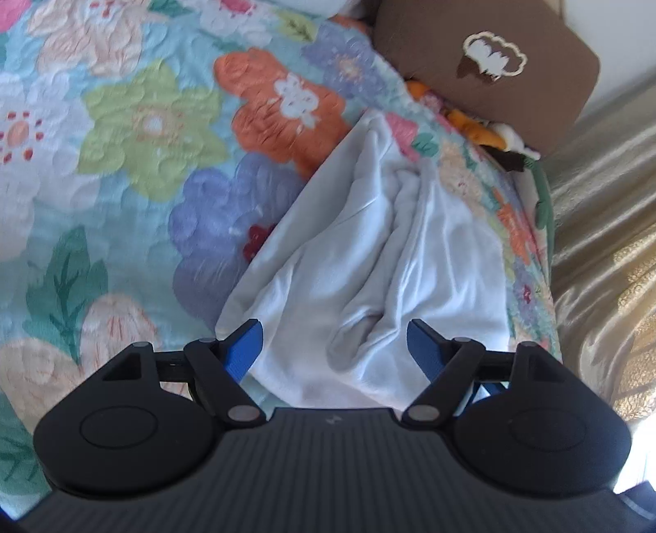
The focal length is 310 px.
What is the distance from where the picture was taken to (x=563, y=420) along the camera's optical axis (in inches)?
1.87

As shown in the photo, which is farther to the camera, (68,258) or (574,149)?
(574,149)

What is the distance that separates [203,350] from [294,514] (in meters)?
0.06

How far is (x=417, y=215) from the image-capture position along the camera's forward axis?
25.8 cm

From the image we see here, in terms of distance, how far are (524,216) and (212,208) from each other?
0.80m

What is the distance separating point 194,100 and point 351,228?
166mm

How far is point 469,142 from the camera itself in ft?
1.84

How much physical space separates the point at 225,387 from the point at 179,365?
2.4 cm

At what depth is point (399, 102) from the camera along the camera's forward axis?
41.1cm

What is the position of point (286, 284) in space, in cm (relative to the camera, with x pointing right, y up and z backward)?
(-3.0, -2.1, -20.2)

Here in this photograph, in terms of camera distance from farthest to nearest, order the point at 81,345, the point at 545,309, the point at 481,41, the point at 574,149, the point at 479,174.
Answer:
the point at 574,149, the point at 545,309, the point at 479,174, the point at 481,41, the point at 81,345

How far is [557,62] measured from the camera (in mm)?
426

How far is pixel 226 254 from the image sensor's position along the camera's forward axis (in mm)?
195

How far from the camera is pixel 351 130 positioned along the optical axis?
29.4cm

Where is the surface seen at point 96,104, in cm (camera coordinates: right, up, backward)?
(-17.5, 11.1, -15.8)

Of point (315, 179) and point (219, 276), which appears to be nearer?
point (219, 276)

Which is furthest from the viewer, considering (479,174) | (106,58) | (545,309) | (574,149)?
(574,149)

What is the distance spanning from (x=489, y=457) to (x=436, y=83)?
58.2 centimetres

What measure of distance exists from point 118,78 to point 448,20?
0.48 m

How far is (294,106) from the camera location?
0.839 ft

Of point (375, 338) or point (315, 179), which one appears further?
point (315, 179)

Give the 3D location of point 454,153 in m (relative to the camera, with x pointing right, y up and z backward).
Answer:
(0.226, 0.183, -0.509)

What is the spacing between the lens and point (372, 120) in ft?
0.95
